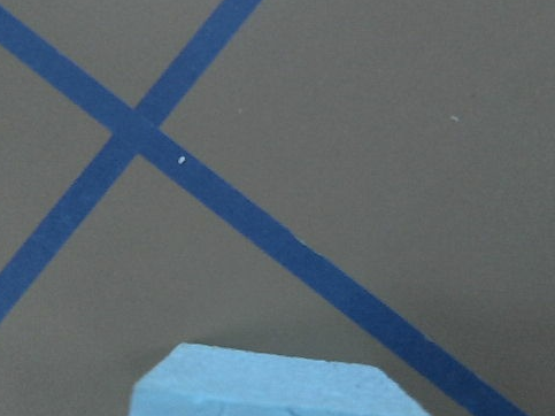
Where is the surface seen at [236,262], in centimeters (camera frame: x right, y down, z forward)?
(-1.3, 1.7, 16.2)

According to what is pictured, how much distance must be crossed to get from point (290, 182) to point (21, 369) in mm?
99

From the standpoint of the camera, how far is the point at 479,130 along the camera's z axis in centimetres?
16.7

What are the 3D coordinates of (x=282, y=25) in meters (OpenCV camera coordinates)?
(0.001, -0.057, 0.169)

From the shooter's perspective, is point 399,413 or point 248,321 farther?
point 248,321

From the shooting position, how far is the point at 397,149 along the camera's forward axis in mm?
166

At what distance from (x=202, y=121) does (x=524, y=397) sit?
5.03 inches

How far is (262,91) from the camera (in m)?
0.17

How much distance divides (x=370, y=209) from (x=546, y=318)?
0.06 meters

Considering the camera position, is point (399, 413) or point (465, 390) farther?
point (465, 390)

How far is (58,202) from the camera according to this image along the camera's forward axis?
163mm

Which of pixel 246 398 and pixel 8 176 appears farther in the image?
pixel 8 176

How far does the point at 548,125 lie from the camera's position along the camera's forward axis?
16.8cm

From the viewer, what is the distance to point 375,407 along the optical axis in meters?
0.11

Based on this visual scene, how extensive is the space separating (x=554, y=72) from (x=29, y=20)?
0.545ft

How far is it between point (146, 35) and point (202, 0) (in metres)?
0.02

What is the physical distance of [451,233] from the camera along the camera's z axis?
16.4cm

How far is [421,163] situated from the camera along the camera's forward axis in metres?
0.17

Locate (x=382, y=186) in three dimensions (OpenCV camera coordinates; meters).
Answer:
(0.032, -0.007, 0.165)

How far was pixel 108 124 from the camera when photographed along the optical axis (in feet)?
0.54
